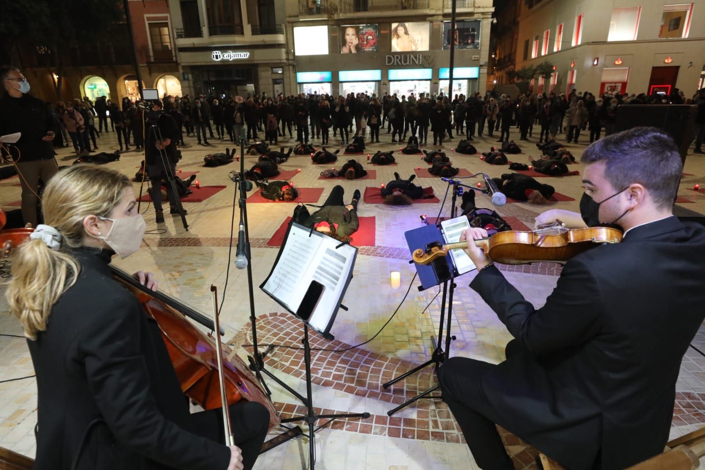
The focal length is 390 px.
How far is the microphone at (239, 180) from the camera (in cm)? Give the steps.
Edges: (230, 171), (251, 190)
True size across the view ≈ 21.1 cm
Apparent size = sqrt((251 - 230)^2 + (190 - 171)^2) = 28 px
Distance = focal length * true size / apparent size = 390 * 21.1 / 28 = 293.9 cm
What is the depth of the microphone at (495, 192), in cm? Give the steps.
Edges: (482, 175), (505, 203)
True size across the view ≈ 24.8 cm
Apparent size = sqrt((505 - 482)^2 + (203 - 175)^2) = 36 px
Distance = focal length * true size / apparent size = 390 * 24.8 / 36 = 268.7 cm
